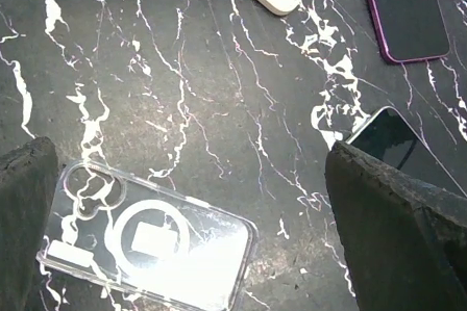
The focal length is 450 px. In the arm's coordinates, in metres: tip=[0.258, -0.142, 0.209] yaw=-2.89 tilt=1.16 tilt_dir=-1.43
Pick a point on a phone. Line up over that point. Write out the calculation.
Phone: at (402, 3)
Spot straight below the gripper: (130, 188)
Gap right in the picture ≈ 0.243 m
Gap up in the picture ≈ 0.174 m
Picture right, in the arm's axes = (cos(yaw), sin(yaw)) = (cos(-2.89), sin(-2.89)) = (-0.969, -0.249)
Picture up, in the arm's axes = (-sin(yaw), cos(yaw)) = (0.249, -0.969)
Move = gap right · picture right + gap up · picture up = 0.243 · (-0.969, -0.249) + 0.174 · (0.249, -0.969) = (-0.192, -0.229) m
New position = tip + move = (0.258, -0.142) + (-0.192, -0.229) = (0.066, -0.371) m
Distance to move = √((-0.192)² + (-0.229)²) = 0.299 m
Lined up before the move (within 0.02 m)? 0.299 ≥ 0.02, so no
